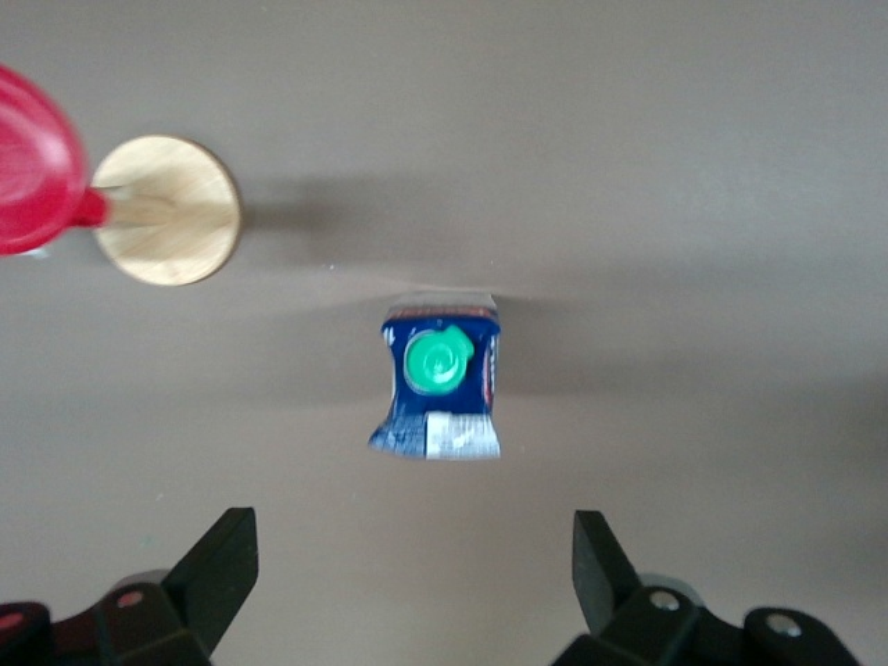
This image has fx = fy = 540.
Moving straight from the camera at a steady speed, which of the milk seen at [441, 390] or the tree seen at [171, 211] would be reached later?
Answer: The tree.
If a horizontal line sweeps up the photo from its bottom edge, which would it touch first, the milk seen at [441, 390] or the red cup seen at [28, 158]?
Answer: The milk.
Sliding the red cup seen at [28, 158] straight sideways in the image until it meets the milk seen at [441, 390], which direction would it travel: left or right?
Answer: Right.
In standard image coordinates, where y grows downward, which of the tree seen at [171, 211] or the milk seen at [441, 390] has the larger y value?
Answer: The milk.
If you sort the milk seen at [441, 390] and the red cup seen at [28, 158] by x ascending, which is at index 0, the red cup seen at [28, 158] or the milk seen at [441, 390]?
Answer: The red cup.
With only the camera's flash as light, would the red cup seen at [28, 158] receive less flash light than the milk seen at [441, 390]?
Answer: No.
